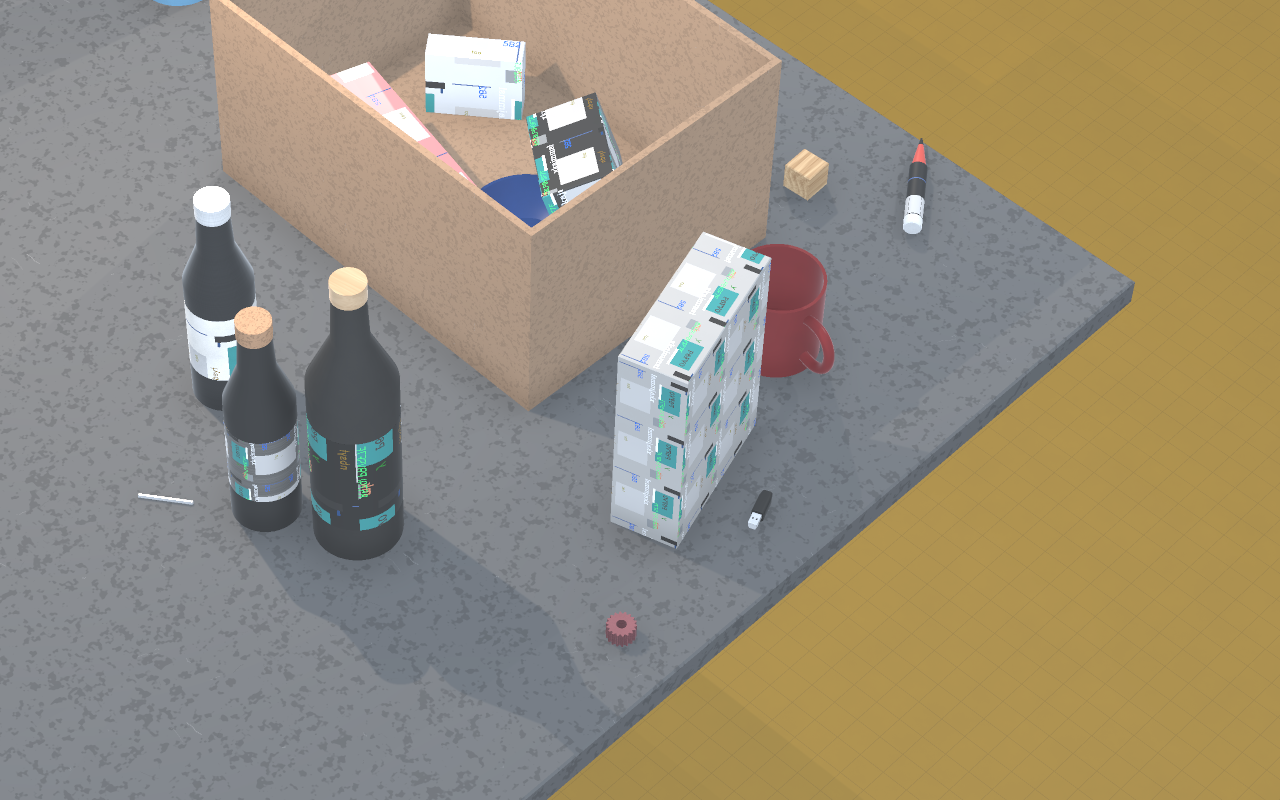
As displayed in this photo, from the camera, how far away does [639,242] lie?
2.916m

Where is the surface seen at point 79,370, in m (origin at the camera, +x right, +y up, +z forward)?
(-0.486, 0.026, 2.954)

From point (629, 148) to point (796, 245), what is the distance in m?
0.190

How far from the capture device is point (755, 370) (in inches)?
113.01

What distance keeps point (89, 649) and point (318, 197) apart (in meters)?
0.483

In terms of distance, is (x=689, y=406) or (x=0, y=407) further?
(x=0, y=407)

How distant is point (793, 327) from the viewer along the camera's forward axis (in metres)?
2.930

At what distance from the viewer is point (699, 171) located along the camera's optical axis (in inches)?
115.10

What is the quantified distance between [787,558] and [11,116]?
864 mm

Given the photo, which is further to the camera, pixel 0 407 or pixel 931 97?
pixel 931 97

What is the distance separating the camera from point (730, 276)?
108.85 inches

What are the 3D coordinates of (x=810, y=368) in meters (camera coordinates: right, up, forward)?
(0.148, 0.027, 2.956)

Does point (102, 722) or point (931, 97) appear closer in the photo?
point (102, 722)

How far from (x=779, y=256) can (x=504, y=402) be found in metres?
0.272

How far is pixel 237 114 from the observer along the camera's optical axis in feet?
9.957

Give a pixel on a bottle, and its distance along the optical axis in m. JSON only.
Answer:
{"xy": [261, 430], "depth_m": 2.746}

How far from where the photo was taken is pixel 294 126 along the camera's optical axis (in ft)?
9.741

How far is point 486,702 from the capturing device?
2740 mm
